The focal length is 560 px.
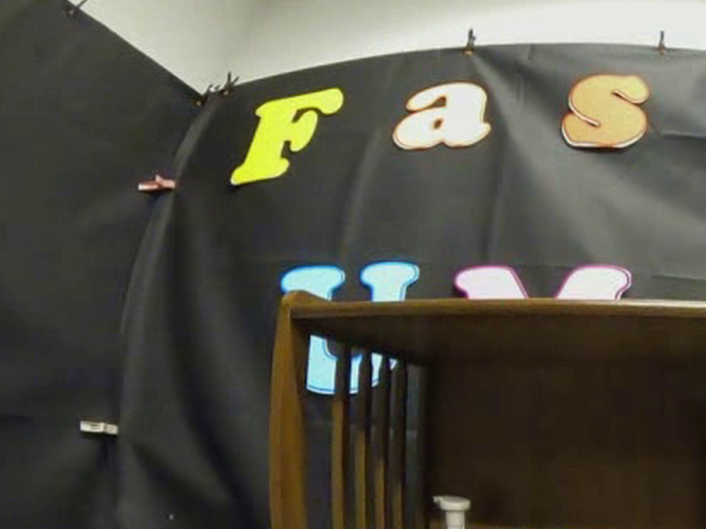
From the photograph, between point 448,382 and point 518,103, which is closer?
point 448,382

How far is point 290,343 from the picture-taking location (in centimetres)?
47.0

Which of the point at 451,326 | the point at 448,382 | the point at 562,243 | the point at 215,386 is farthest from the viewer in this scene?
the point at 215,386

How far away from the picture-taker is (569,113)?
130.1 centimetres

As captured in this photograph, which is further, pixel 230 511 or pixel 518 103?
pixel 518 103

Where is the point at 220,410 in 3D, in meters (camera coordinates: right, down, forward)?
(-0.328, 0.348, 1.266)

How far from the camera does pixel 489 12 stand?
160.9 cm

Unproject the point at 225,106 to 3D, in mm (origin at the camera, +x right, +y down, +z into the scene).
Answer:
(-474, -599, 1746)

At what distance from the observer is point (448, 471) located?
27.29 inches

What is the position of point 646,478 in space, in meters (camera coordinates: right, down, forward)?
(0.351, 0.298, 0.564)

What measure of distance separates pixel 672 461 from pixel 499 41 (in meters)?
1.420

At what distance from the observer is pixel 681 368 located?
0.595m

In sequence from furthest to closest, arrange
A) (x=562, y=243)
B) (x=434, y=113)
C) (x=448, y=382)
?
(x=434, y=113) > (x=562, y=243) > (x=448, y=382)

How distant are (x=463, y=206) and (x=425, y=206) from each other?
9.0 centimetres

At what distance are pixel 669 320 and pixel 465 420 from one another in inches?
16.07

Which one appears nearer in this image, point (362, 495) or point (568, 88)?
point (362, 495)

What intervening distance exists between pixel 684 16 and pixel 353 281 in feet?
4.211

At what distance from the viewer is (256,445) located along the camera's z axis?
1.199m

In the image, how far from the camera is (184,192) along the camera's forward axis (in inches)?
63.50

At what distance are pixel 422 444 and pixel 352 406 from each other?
0.167 meters

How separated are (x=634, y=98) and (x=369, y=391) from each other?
1.138 m

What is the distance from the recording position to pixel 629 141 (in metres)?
1.205

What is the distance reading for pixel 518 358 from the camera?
25.20 inches
